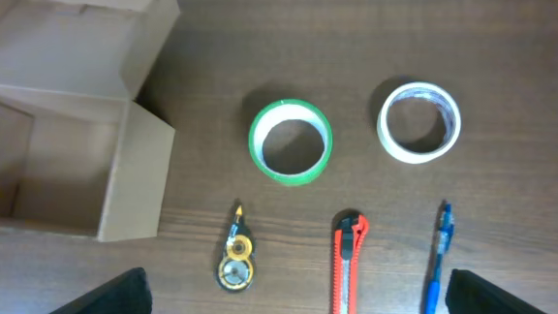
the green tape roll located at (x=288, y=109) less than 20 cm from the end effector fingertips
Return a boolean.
false
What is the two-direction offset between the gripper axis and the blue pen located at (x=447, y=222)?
16.5 cm right / 13.2 cm down
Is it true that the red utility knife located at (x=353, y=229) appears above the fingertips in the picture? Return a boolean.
true
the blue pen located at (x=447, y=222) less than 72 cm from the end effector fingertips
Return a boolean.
true
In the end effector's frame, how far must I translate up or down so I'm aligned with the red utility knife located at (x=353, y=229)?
13.9 cm down
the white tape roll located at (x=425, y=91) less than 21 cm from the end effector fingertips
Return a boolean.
false
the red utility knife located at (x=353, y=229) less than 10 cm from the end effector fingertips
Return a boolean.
false
